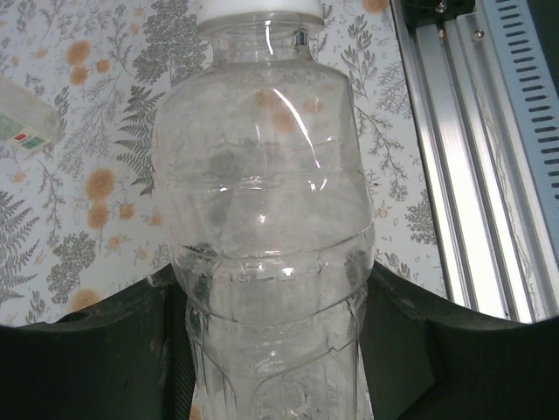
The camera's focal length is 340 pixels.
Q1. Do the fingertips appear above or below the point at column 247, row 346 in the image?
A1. above

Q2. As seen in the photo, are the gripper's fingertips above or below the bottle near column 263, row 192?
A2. below

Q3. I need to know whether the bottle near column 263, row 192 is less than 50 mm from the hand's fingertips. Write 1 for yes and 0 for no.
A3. 0

